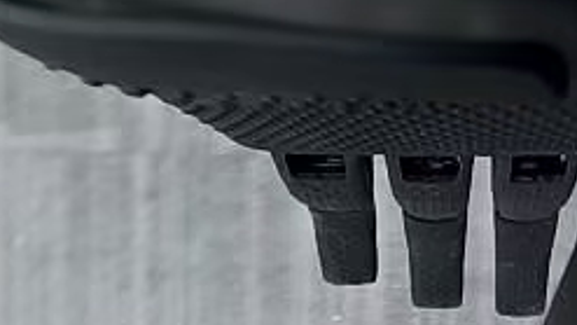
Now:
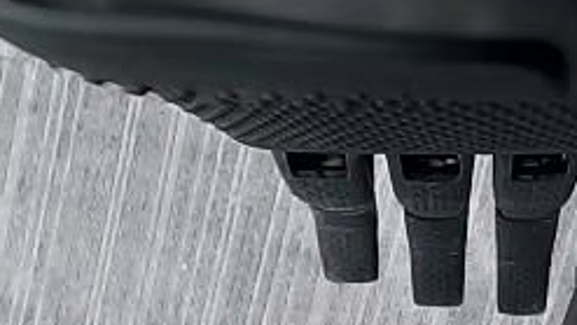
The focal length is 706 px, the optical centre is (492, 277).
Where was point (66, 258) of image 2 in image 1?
out of view
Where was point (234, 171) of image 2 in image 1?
hidden
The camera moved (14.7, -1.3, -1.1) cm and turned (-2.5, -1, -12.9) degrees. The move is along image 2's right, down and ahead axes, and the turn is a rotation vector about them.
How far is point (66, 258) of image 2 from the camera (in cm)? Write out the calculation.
Same point in image 1: out of view, so can't triangulate
Estimated depth ~ 65.4 cm
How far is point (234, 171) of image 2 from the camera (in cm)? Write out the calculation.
Same point in image 1: hidden, so can't triangulate
Estimated depth ~ 63.0 cm
